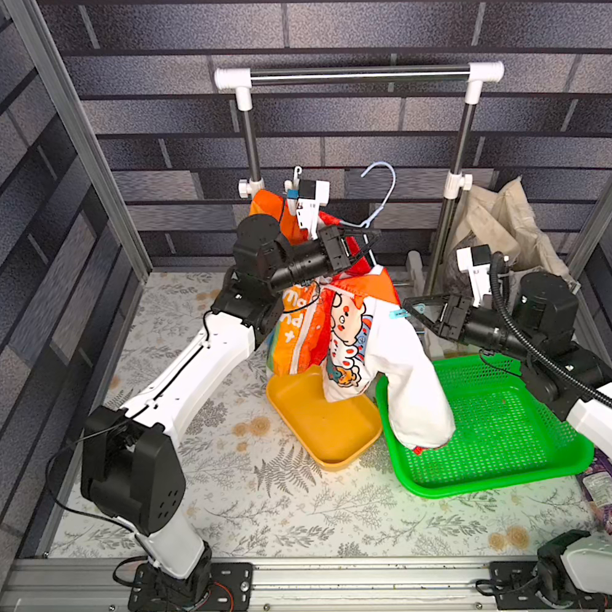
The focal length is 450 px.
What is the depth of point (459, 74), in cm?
67.9
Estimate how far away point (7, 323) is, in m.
0.748
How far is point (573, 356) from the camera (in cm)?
55.3
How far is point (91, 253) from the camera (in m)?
1.015
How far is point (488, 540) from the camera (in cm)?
80.6
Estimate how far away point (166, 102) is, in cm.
91.3
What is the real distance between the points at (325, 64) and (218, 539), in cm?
91.5
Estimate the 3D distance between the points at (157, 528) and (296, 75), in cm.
62.8
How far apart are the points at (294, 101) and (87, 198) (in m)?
0.511
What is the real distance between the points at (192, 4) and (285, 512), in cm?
93.1
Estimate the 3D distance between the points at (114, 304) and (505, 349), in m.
0.970
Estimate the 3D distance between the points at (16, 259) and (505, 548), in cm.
99.5
